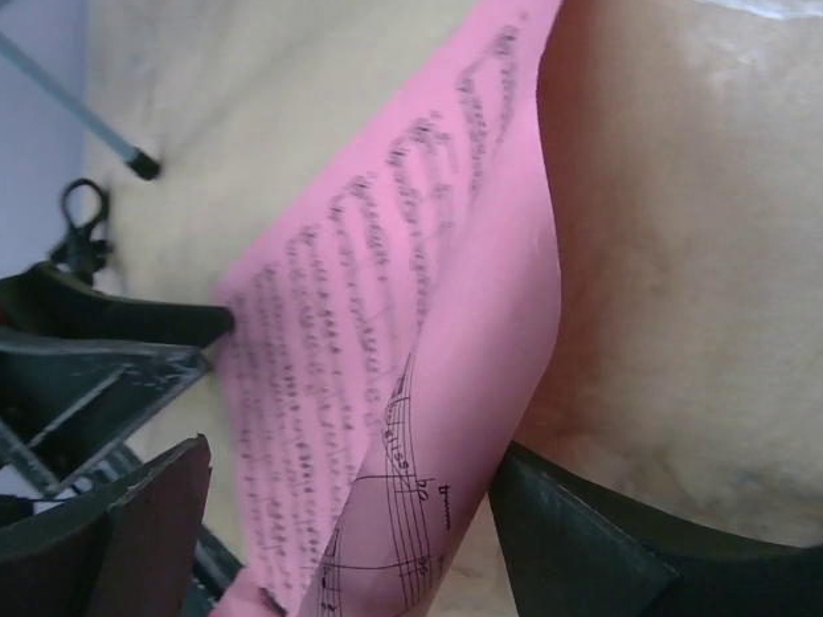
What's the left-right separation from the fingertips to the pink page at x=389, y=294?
Right: 1.6cm.
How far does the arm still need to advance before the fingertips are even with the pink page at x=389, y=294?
Approximately 8.3cm.
